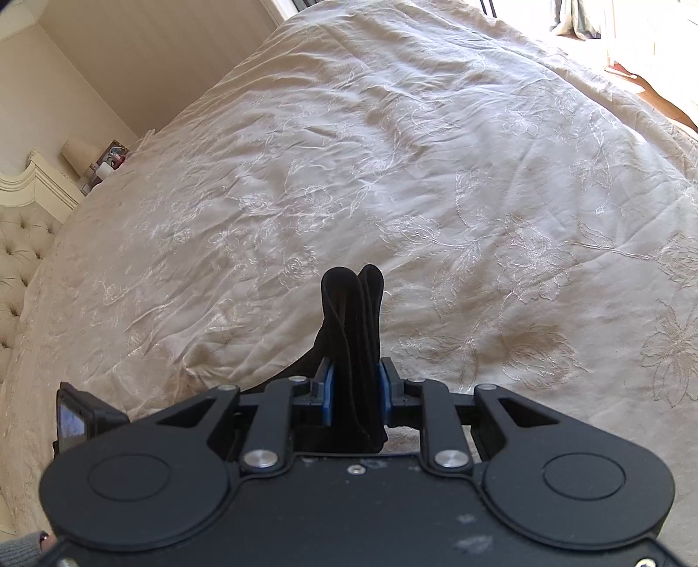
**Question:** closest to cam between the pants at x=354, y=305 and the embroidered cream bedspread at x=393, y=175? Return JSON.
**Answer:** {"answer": "pants"}

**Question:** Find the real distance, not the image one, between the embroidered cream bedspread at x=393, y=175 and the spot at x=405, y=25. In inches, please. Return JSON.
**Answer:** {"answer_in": 22.0}

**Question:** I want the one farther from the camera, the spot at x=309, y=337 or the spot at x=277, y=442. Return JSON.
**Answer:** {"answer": "spot at x=309, y=337"}

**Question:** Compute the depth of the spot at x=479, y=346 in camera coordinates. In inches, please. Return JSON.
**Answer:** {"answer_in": 9.3}

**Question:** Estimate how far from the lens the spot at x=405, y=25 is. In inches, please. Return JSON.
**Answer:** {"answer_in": 23.7}

